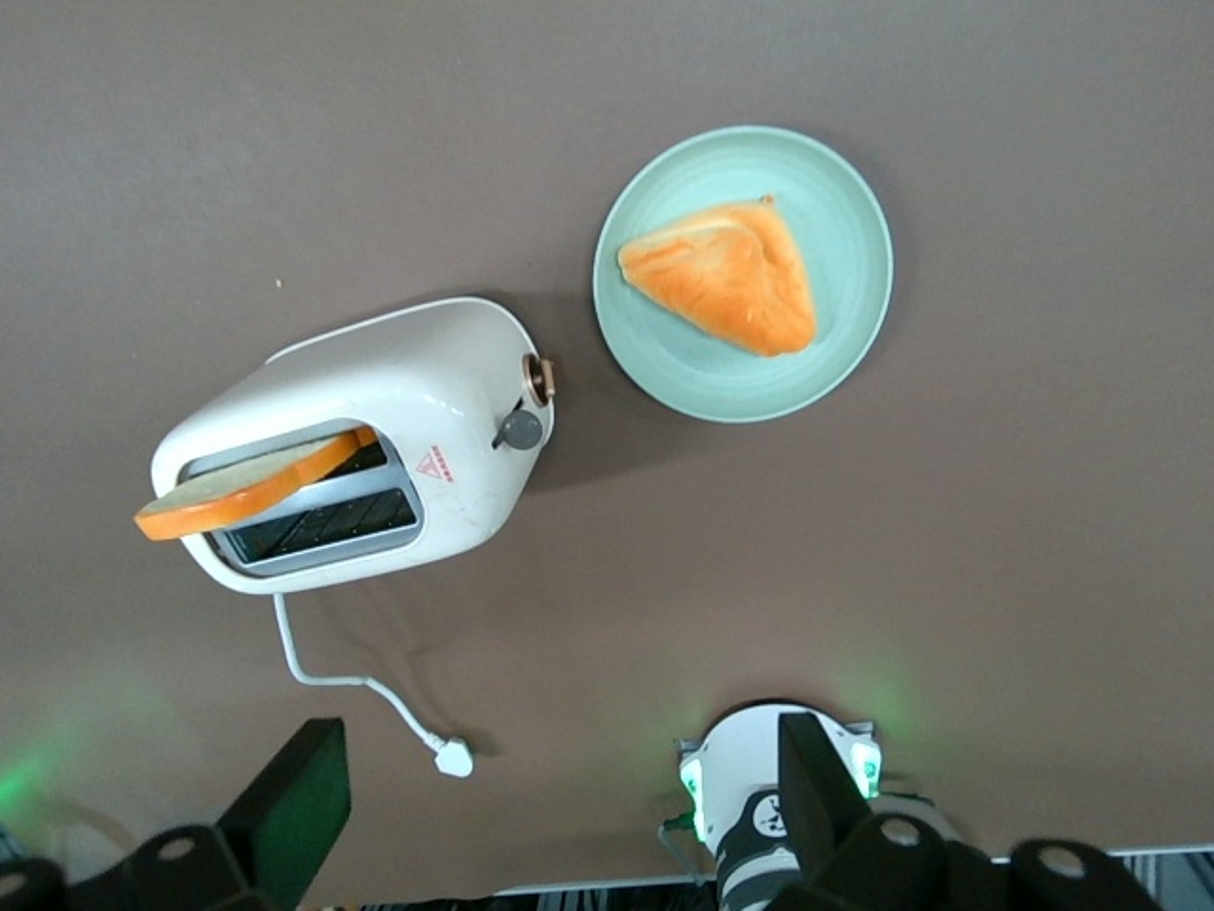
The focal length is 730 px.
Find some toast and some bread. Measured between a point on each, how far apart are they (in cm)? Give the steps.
Toast: pixel (727, 279), depth: about 46.8 cm
Bread: pixel (249, 490), depth: about 37.1 cm
Gap across the image: about 29.0 cm
Depth gap = 46.8 - 37.1 = 9.7 cm
Distance = sqrt(gap across the image^2 + depth gap^2) = sqrt(29.0^2 + 9.7^2) = 30.6 cm
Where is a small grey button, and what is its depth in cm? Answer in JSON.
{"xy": [518, 433], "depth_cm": 42.8}
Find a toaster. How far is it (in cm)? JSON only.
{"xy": [441, 390], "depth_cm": 40.9}
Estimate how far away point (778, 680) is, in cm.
67.0
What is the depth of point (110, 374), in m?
0.604
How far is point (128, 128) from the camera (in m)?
0.514
